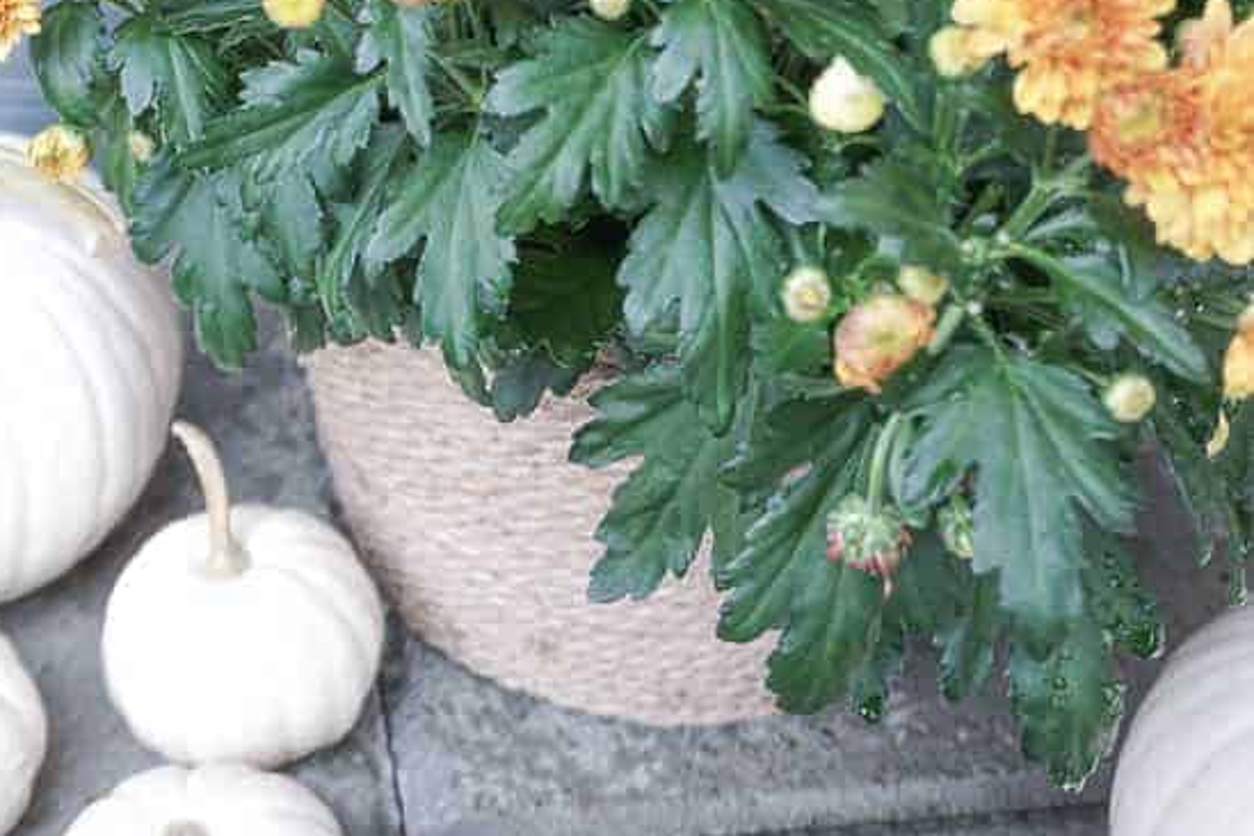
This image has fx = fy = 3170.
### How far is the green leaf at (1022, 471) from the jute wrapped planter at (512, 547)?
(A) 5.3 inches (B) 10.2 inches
B

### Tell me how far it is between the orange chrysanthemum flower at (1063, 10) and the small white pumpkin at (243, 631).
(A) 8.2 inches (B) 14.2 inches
B

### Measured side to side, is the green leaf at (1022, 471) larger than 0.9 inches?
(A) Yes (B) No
A

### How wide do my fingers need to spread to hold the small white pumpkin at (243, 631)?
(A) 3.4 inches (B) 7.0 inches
A

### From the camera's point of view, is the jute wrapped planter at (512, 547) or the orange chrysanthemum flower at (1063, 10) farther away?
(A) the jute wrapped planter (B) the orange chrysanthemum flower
A

